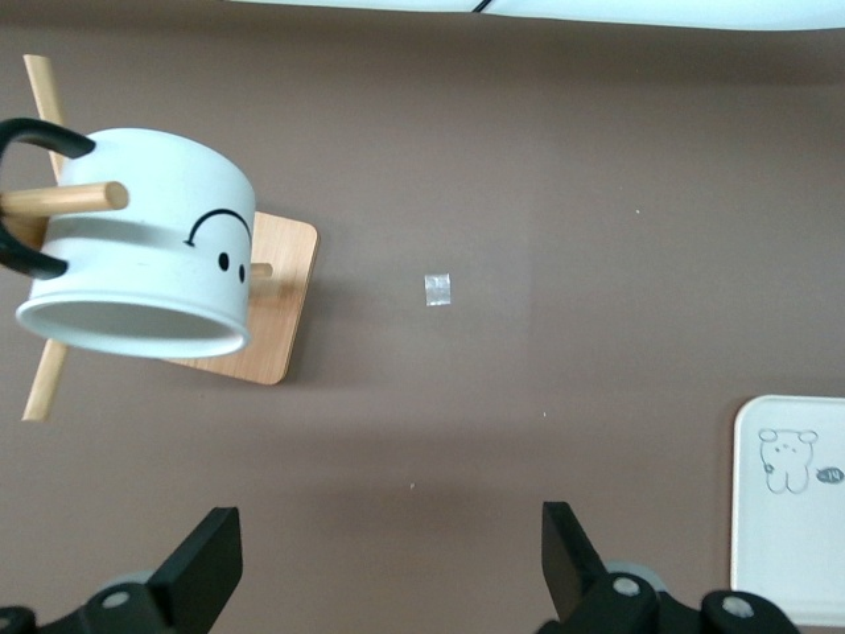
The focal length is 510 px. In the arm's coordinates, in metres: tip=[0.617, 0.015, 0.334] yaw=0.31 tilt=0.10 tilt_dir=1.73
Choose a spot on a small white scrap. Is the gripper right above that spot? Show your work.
Small white scrap: pixel (439, 284)
Spot straight below the gripper: (411, 391)
Error right in the picture ~ 0.028 m
Error up in the picture ~ 0.104 m
Picture right, in the arm's axes = (cos(yaw), sin(yaw)) = (cos(0.31), sin(0.31)) = (0.952, 0.305)
Picture up, in the arm's axes = (-sin(yaw), cos(yaw)) = (-0.305, 0.952)
Move = error right * picture right + error up * picture up = 0.028 * (0.952, 0.305) + 0.104 * (-0.305, 0.952) = (-0.005, 0.108) m
New position = tip + move = (0.617, 0.015) + (-0.005, 0.108) = (0.612, 0.123) m
Distance to move = sqrt((-0.005)**2 + 0.108**2) = 0.108 m
Lined up (within 0.02 m)? 0.108 >= 0.02, so no
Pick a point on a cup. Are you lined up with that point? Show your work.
Cup: pixel (148, 278)
Spot straight below the gripper: (411, 391)
Error right in the picture ~ -0.101 m
Error up in the picture ~ 0.083 m
Picture right, in the arm's axes = (cos(yaw), sin(yaw)) = (cos(0.31), sin(0.31)) = (0.952, 0.305)
Picture up, in the arm's axes = (-sin(yaw), cos(yaw)) = (-0.305, 0.952)
Move = error right * picture right + error up * picture up = -0.101 * (0.952, 0.305) + 0.083 * (-0.305, 0.952) = (-0.121, 0.048) m
New position = tip + move = (0.617, 0.015) + (-0.121, 0.048) = (0.496, 0.063) m
Distance to move = sqrt((-0.121)**2 + 0.048**2) = 0.130 m
Lined up (within 0.02 m)? 0.130 >= 0.02, so no
